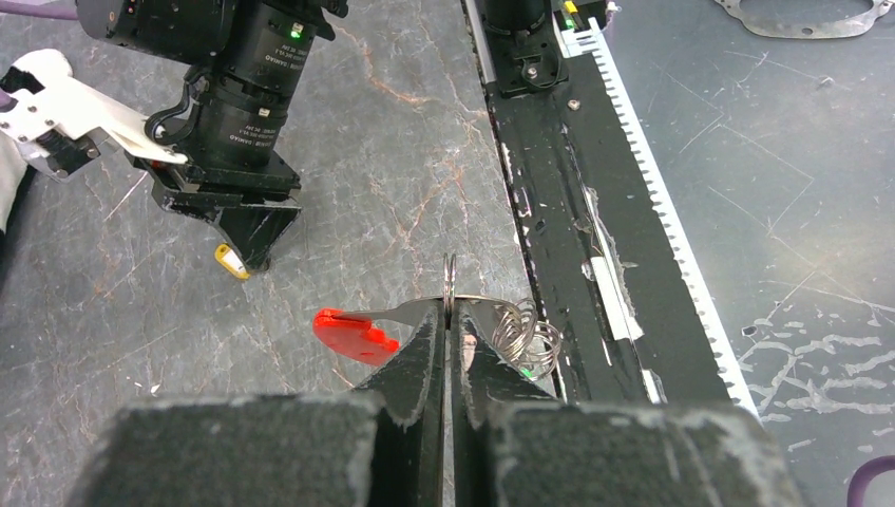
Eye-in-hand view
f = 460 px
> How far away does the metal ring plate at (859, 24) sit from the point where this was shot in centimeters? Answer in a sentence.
Seen from the camera, the metal ring plate at (859, 24) lies at a depth of 42.5 cm.
